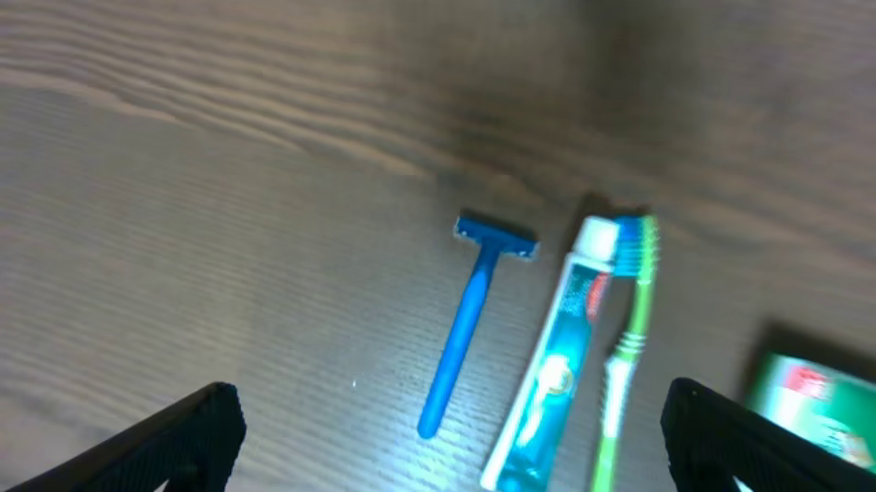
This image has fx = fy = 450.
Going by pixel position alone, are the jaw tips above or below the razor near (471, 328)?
below

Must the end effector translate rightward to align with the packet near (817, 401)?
yes

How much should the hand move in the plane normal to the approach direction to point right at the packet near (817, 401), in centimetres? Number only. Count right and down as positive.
[+15.8, +6.6]

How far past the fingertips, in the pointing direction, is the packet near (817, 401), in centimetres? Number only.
6.6

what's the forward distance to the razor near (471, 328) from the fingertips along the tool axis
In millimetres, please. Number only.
116

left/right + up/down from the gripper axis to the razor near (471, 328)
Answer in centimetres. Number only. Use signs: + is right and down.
[+1.6, +6.6]

